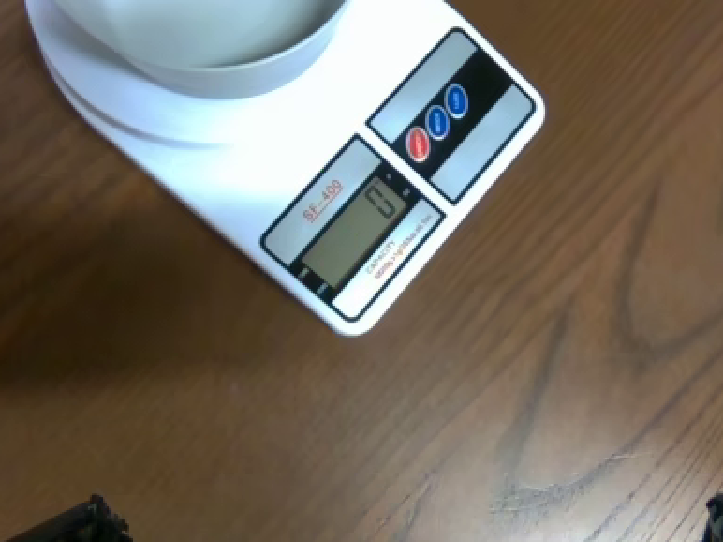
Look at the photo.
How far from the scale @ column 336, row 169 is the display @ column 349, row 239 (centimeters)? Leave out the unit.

3.1

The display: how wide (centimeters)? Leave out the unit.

2.0

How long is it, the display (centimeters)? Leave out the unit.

5.1

